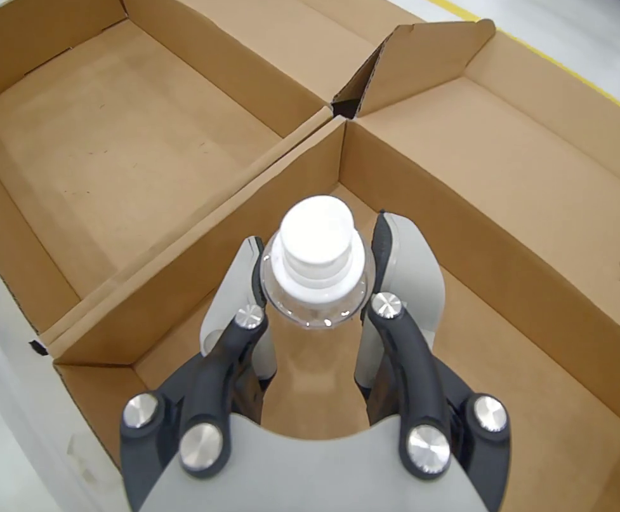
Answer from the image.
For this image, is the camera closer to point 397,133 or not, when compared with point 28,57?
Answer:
Yes.
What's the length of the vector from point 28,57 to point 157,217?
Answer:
My estimate is 24.4cm.
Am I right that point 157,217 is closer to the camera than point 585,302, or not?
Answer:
No.
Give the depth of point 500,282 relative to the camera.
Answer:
19.0cm or so.
